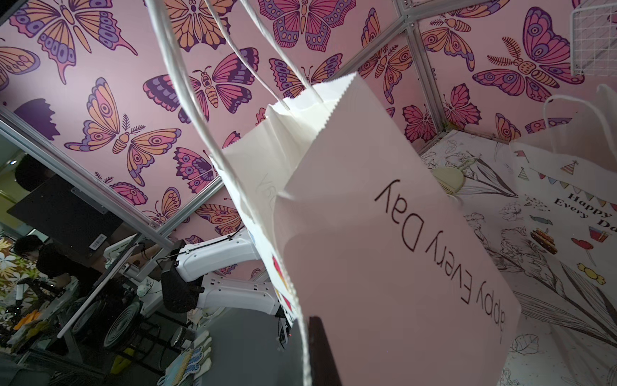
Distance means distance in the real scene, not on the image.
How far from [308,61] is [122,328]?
6.826ft

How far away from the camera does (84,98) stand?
0.61 m

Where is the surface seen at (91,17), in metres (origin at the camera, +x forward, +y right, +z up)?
(0.561, -0.511, 0.385)

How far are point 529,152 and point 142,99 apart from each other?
0.86 meters

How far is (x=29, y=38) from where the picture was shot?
0.54m

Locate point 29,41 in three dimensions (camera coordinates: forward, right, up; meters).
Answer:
(0.545, -0.641, 0.324)

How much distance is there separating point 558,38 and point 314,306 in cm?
70.7

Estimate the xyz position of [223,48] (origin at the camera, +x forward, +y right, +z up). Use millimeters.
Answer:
(658, -234, 369)

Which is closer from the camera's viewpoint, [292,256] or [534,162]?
[292,256]

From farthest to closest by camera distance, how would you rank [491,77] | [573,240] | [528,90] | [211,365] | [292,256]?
[211,365]
[491,77]
[528,90]
[573,240]
[292,256]

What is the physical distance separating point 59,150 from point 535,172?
41.78 inches

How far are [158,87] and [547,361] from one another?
992 mm

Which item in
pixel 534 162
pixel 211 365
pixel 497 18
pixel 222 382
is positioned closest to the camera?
pixel 534 162

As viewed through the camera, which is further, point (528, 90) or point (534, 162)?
point (528, 90)

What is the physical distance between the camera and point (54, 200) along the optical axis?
717mm

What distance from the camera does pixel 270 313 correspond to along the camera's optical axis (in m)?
0.60

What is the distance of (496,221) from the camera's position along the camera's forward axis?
0.59m

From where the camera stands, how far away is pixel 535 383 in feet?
1.27

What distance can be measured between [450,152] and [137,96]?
95.7 cm

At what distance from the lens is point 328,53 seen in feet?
2.41

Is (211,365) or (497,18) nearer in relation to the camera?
(497,18)

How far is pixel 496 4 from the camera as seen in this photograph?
53.6 cm

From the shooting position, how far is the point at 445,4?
60.2 cm
